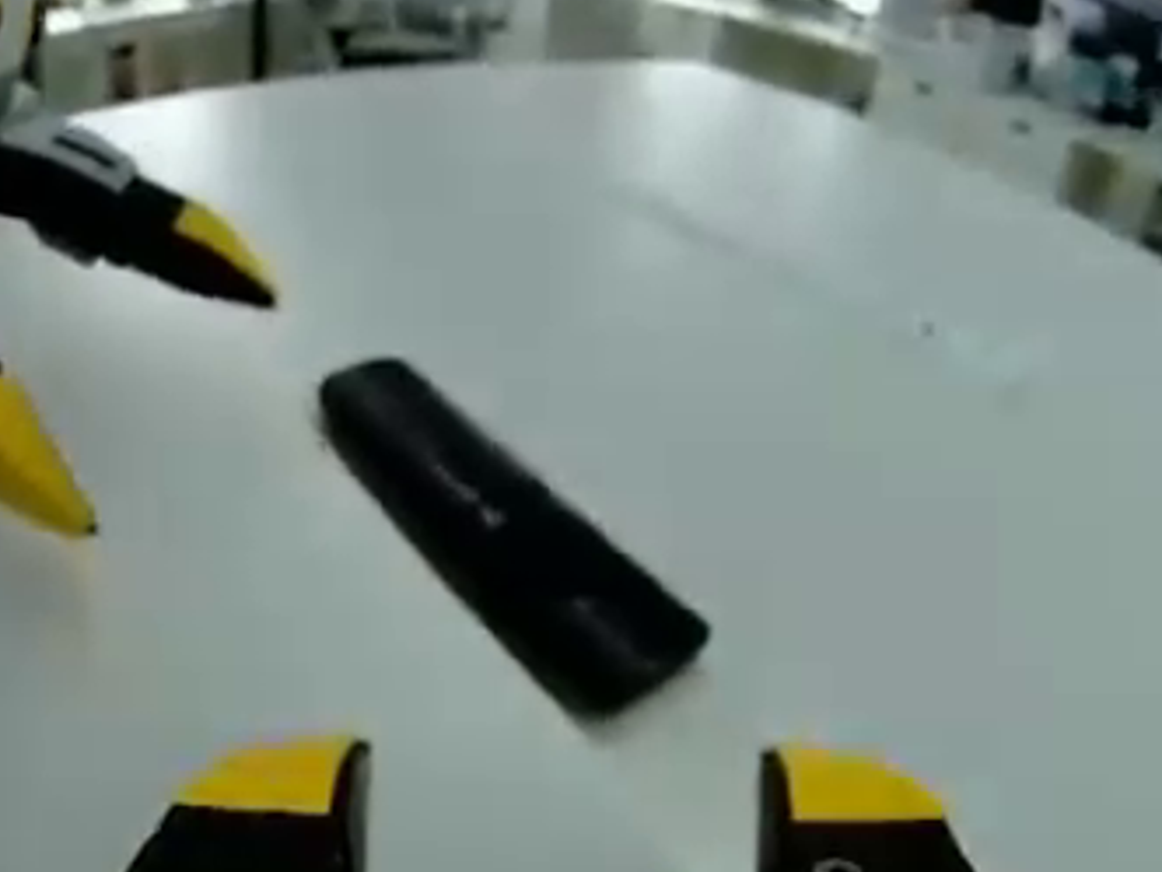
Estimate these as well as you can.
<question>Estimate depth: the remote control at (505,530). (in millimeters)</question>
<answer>~204 millimeters</answer>
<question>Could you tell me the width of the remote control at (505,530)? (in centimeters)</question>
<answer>~4.1 centimeters</answer>
